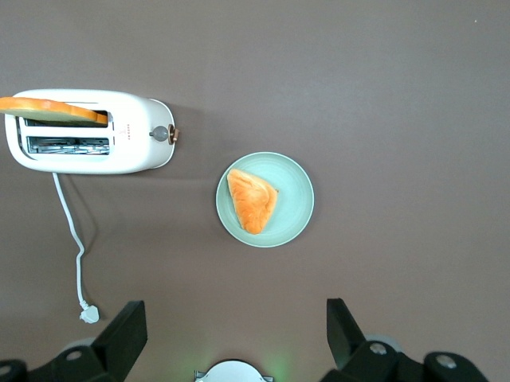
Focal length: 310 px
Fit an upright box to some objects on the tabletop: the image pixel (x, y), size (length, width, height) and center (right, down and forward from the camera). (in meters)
- light green plate: [294, 208], [0.196, 0.192, 0.015], [0.022, 0.019, 0.639] m

